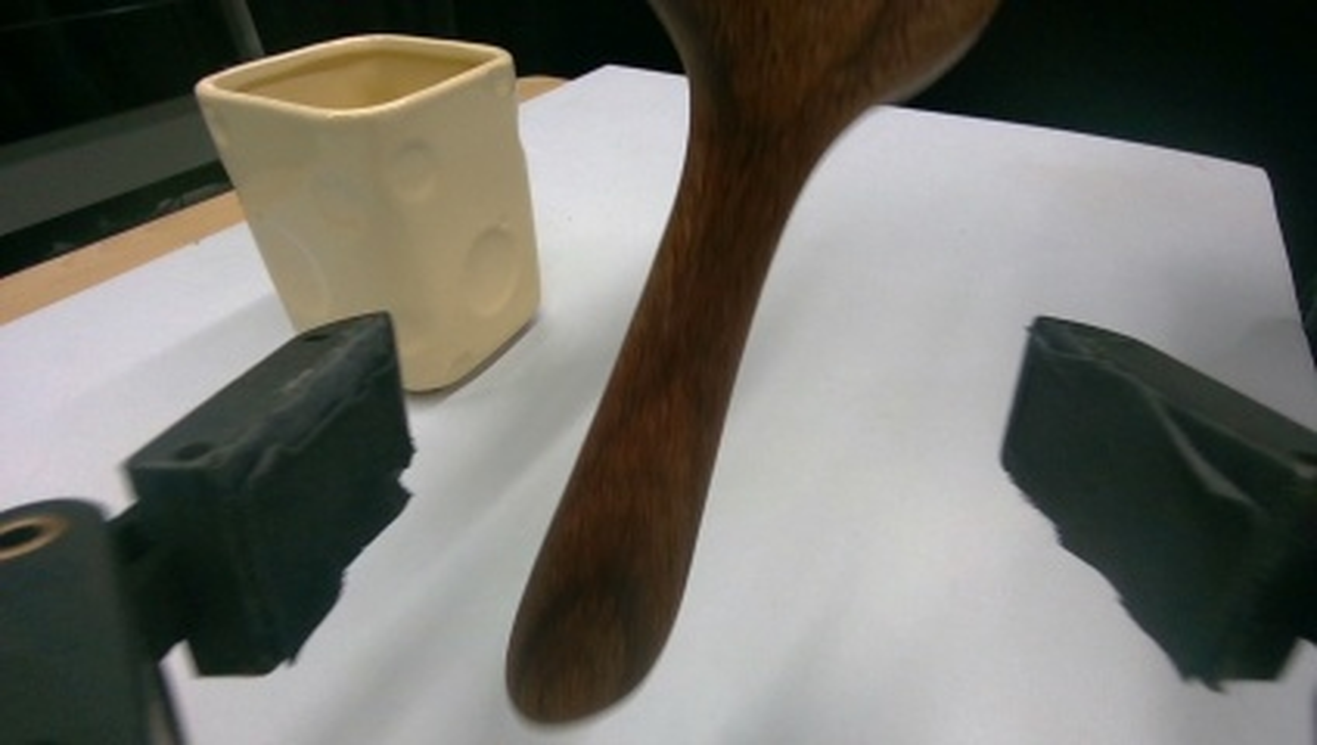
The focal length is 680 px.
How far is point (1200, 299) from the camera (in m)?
0.32
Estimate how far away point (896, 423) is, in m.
0.25
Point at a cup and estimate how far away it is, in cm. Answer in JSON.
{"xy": [364, 122], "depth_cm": 19.1}
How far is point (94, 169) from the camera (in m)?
1.34
